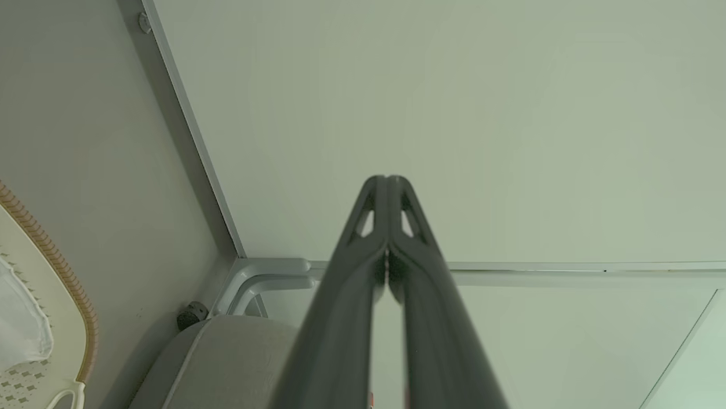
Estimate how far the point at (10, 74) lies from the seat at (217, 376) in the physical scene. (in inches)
roughly 20.9 in

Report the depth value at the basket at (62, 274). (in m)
roughly 0.406 m

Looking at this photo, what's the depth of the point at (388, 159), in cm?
roughly 75.2 cm

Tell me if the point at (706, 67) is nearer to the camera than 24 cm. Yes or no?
no

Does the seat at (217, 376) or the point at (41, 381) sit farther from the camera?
the seat at (217, 376)

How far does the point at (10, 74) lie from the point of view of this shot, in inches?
roughly 18.4 in

